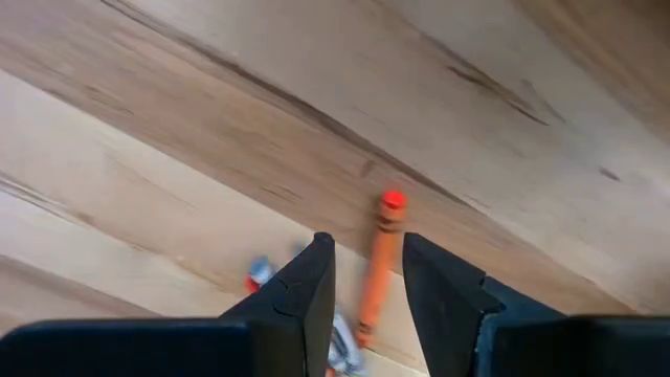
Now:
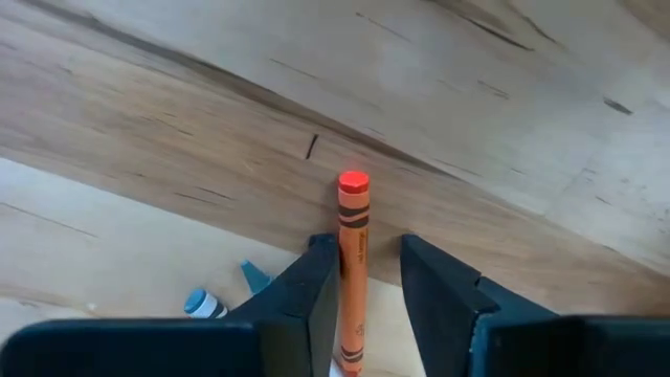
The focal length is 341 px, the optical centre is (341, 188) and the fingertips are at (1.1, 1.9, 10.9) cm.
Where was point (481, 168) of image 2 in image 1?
[494, 204]
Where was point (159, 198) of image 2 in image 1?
[249, 189]
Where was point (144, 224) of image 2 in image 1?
[234, 205]
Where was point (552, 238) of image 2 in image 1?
[542, 265]
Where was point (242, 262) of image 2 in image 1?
[297, 244]
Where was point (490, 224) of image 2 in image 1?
[494, 246]
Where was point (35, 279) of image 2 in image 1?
[146, 231]
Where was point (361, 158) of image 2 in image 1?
[403, 183]
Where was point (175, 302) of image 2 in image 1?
[243, 264]
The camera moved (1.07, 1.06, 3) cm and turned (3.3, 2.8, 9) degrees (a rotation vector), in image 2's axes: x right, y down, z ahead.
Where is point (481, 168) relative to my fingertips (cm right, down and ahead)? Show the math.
Same point in image 1: (494, 204)
Lens distortion: small
Corrected for the turn = (494, 204) rotated by (-3.3, -2.8, -9) degrees = (477, 201)
Parallax in y = 201 - 168 = 33 px
Pixels from centre = 201 - 188 = 13 px
Depth = (focal length × move down - pixels from centre × move ahead) / parallax = (341 × 1.06 - 13 × 3) / 33 = (361.46 - 39) / 33 = 322.46 / 33 = 9.8 cm
Right of the camera = (x - centre x) × depth / focal length = (481 - 341) × 9.8 / 341 = 4.0 cm
Down from the camera = (y - centre y) × depth / focal length = (168 - 188) × 9.8 / 341 = -0.6 cm
From the fingertips = (right, down, depth) - fingertips = (4.0, -0.6, 9.8) - (1.1, 1.9, 10.9) = (2.9, -2.5, -1.1) cm
Is that point where the fingertips would close? no
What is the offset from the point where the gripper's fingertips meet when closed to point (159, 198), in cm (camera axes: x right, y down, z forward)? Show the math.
Same point in image 1: (249, 189)
Lens distortion: small
Corrected for the turn = (249, 189) rotated by (-3.3, -2.8, -9) degrees = (233, 225)
Parallax in x = 233 - 159 = 74 px
Pixels from centre = 233 - 341 = -108 px
Depth = (focal length × move right - pixels from centre × move ahead) / parallax = (341 × 1.07 - (-108) × 3) / 74 = (364.87 - (-324)) / 74 = 688.87 / 74 = 9.3 cm
Right of the camera = (x - centre x) × depth / focal length = (159 - 341) × 9.3 / 341 = -5.0 cm
Down from the camera = (y - centre y) × depth / focal length = (198 - 188) × 9.3 / 341 = 0.3 cm
From the fingertips = (right, down, depth) - fingertips = (-5.0, 0.3, 9.3) - (1.1, 1.9, 10.9) = (-6.1, -1.6, -1.6) cm
Is that point where the fingertips would close? no
